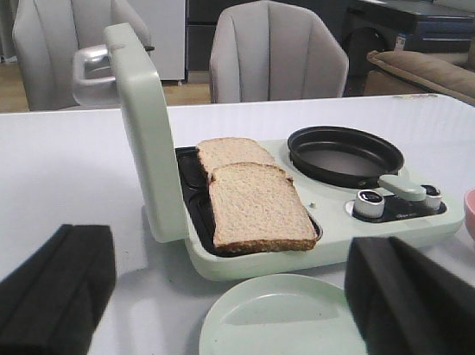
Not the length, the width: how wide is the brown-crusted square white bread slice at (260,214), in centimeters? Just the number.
10.3

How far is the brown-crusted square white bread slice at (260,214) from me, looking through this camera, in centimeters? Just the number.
46.2

